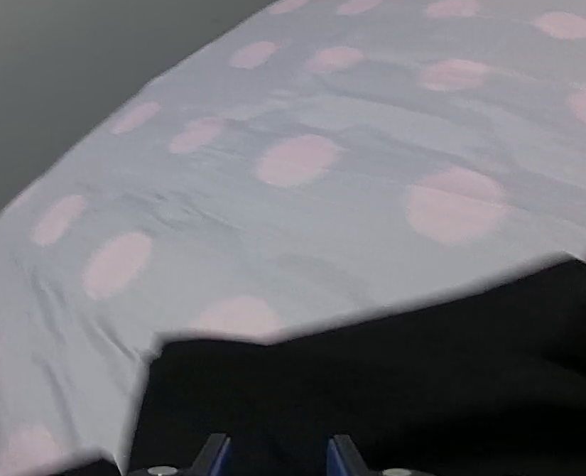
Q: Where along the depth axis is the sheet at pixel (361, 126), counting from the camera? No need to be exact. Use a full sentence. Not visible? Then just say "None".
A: The depth at the sheet at pixel (361, 126) is 465 millimeters.
